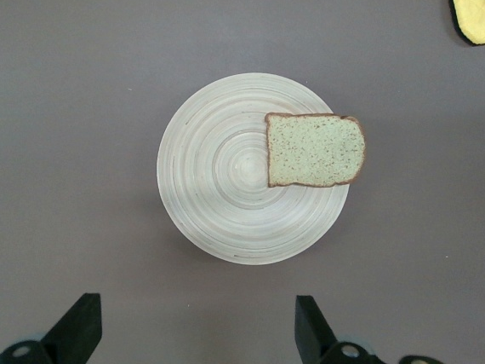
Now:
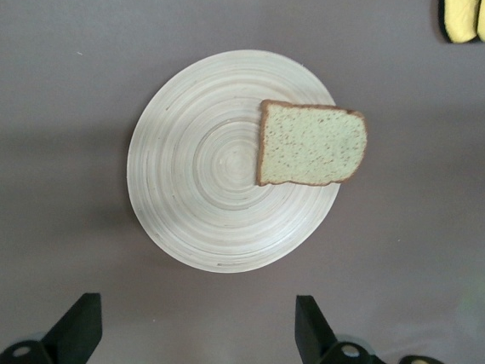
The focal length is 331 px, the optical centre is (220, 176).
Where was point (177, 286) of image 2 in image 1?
[205, 274]
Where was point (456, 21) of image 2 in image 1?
[472, 24]
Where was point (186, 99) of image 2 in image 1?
[201, 115]
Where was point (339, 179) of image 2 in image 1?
[342, 180]
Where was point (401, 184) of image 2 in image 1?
[434, 192]
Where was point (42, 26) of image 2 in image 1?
[105, 73]
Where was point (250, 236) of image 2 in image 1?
[266, 233]
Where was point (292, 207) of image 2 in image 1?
[305, 209]
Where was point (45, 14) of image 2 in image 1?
[107, 65]
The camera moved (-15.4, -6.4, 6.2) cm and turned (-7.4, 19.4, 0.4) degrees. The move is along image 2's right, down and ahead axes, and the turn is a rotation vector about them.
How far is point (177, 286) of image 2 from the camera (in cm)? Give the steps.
Same point in image 1: (205, 274)
Lens distortion: small
Corrected for the turn = (205, 274) rotated by (7.4, -19.4, -0.4) degrees = (89, 235)
Disparity in x = 89 − 177 = -88 px
Pixels from centre = 89 − 220 = -131 px
Depth = (focal length × move right − pixels from centre × move ahead) / disparity = (331 × (-15.4) − (-131) × 6.2) / (-88) = (-5097.4 − (-812.2)) / (-88) = -4285.2 / (-88) = 48.7 cm
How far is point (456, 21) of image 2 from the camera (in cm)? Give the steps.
Same point in image 1: (472, 24)
Lens distortion: small
Corrected for the turn = (472, 24) rotated by (7.4, -19.4, -0.4) degrees = (335, -1)
Disparity in x = 335 − 456 = -121 px
Pixels from centre = 335 − 220 = 115 px
Depth = (focal length × move right − pixels from centre × move ahead) / disparity = (331 × (-15.4) − 115 × 6.2) / (-121) = (-5097.4 − 713) / (-121) = -5810.4 / (-121) = 48.0 cm
